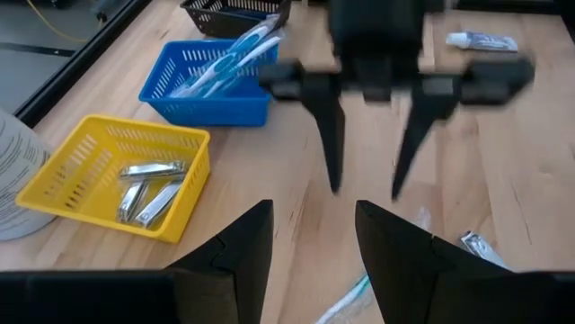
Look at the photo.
Operator: Looking down the gripper's axis, how far ahead of the tips is the yellow tray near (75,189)? No need to be exact.
Robot: 185 mm
Operator: Relative to the TCP, is the yellow tray off to the right?
Robot: nope
